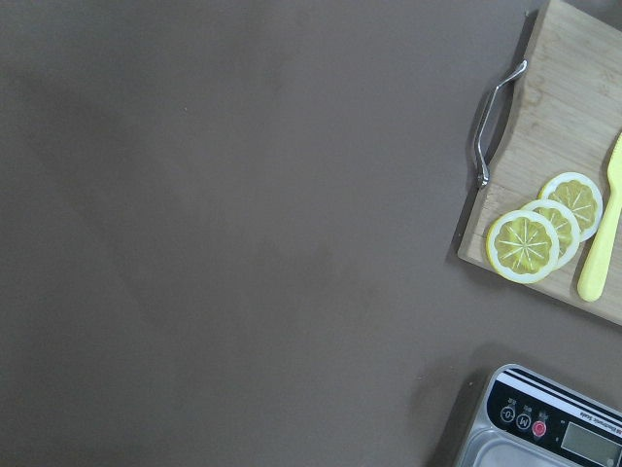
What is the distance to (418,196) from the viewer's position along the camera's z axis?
1.222 feet

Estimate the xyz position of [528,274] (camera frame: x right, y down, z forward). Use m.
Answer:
(0.171, 0.031, 0.357)

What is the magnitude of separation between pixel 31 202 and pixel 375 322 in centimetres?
27.2

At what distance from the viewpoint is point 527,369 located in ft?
1.166

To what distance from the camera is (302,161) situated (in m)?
0.360

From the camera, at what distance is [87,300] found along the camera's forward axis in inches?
12.92

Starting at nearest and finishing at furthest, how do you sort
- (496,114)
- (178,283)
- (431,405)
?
(178,283), (431,405), (496,114)

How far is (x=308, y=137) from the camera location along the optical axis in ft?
1.187

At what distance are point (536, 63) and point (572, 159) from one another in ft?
0.286

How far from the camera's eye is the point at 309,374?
1.146 feet

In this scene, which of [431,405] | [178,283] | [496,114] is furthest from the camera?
[496,114]

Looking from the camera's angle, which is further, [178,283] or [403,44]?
[403,44]

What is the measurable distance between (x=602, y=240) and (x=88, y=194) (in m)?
0.410

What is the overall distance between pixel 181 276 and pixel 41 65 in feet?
0.616

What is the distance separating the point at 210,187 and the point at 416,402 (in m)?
0.235

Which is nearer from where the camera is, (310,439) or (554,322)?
(310,439)

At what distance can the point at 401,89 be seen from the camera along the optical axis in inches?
14.83

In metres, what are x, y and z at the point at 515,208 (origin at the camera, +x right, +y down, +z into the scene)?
(0.165, -0.022, 0.367)

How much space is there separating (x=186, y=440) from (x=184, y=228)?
0.513 feet

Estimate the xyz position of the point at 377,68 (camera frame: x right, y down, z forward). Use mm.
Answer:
(55, -139, 375)

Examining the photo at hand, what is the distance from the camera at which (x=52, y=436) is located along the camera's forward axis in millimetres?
318

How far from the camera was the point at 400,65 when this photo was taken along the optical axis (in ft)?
1.241
